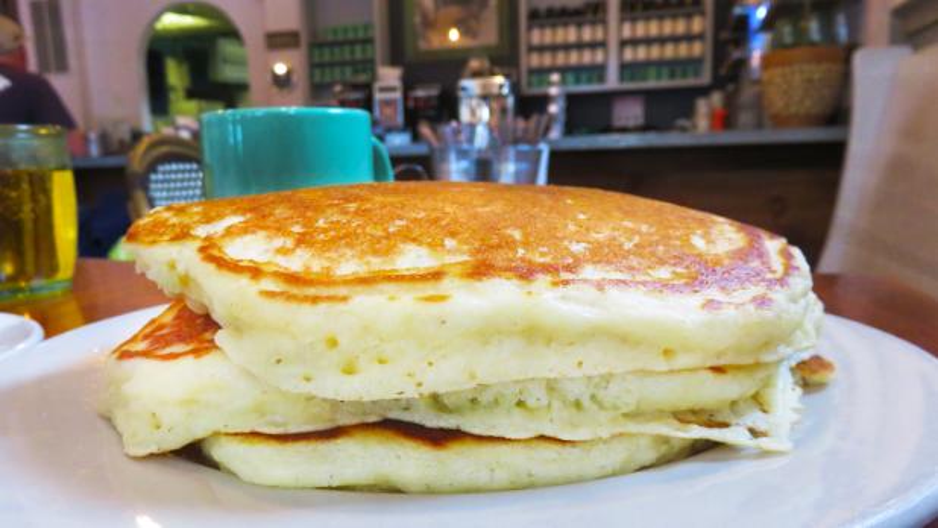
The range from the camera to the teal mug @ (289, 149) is 15.5 inches.
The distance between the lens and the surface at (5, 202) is 16.1 inches.
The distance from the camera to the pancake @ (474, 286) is 9.6 inches.
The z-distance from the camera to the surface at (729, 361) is 9.9 inches.
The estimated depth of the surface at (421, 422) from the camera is 9.7 inches.
